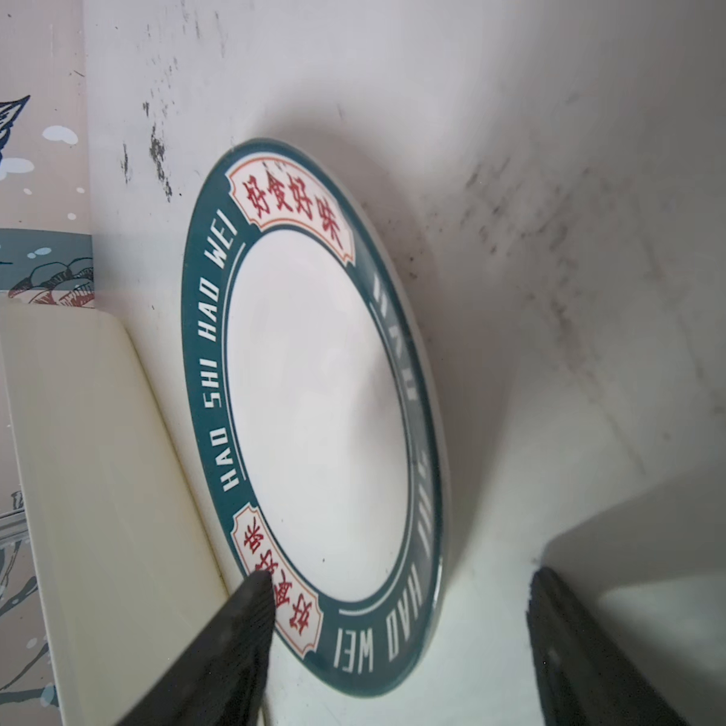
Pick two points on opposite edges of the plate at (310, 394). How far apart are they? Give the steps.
Actual size ≈ 16.3 cm
Edges: (252, 140), (377, 694)
Size in pixels = √((377 − 252)² + (694 − 140)²) = 568 px
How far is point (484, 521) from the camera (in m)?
0.10
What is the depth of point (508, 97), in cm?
8.3
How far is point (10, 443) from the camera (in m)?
0.67
